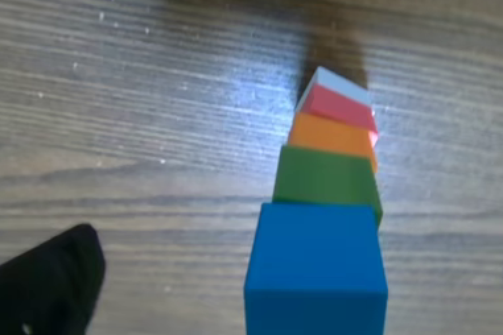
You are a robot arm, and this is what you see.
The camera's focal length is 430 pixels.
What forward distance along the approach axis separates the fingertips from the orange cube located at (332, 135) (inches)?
1.7 inches
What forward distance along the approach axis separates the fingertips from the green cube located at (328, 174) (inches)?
0.9 inches
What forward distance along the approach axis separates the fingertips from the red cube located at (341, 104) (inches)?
2.9 inches
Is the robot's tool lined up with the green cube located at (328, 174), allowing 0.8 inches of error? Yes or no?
Yes
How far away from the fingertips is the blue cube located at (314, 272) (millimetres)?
13 millimetres
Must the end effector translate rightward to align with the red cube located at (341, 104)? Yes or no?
Yes
